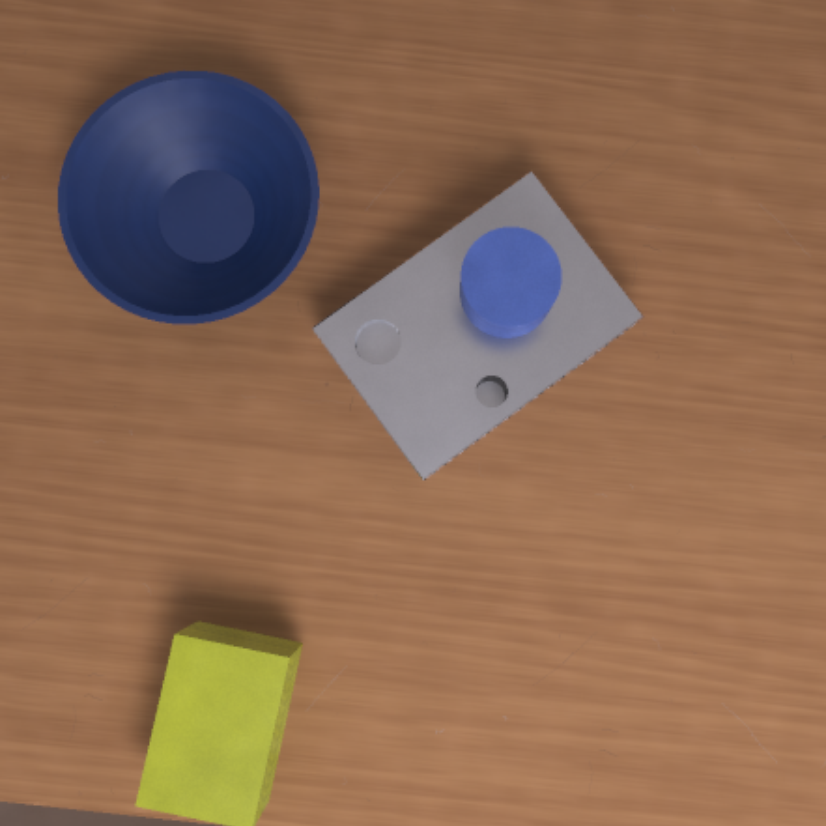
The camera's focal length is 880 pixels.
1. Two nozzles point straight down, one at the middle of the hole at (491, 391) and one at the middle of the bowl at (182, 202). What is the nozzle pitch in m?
0.132
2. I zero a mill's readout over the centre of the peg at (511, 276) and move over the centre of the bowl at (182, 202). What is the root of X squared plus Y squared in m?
0.121
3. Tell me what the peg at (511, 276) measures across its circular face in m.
0.034
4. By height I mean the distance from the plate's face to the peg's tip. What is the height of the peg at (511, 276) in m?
0.024
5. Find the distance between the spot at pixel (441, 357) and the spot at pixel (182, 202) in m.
0.123
